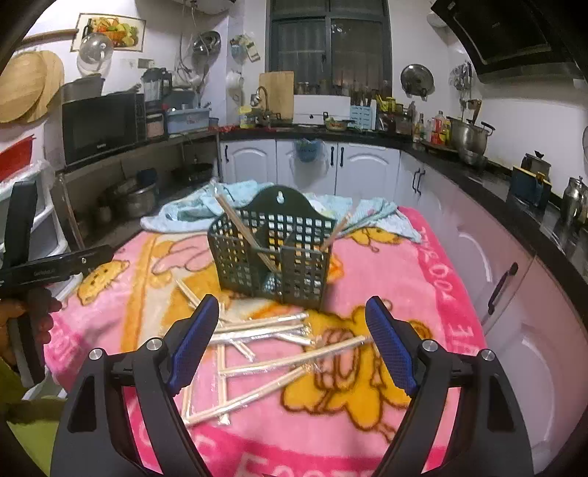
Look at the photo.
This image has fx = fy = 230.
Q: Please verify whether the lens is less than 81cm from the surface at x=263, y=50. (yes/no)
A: no
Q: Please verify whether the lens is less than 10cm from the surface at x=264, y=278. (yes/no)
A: no
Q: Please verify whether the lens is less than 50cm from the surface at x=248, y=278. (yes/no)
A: yes
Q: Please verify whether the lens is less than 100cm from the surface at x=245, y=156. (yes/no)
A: no
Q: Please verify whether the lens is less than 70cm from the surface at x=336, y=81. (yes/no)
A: no
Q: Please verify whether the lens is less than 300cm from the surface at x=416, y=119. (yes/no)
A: yes
